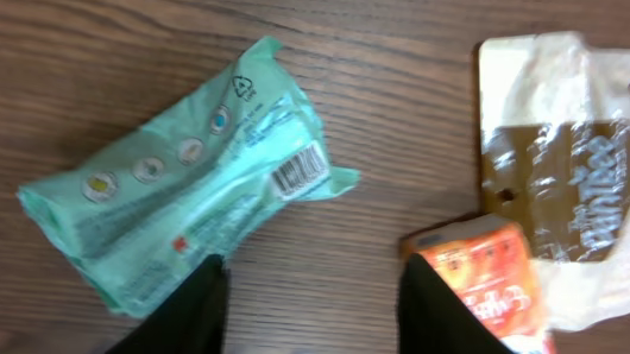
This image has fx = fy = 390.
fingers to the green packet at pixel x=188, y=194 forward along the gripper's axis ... 5 centimeters
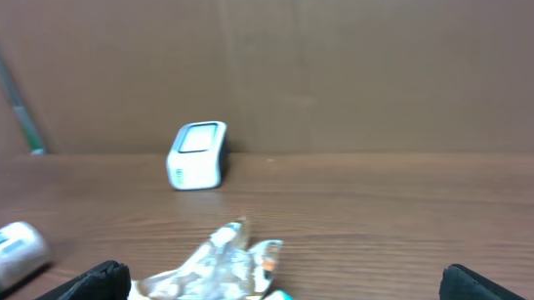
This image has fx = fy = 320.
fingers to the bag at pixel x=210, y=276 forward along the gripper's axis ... 18 centimeters
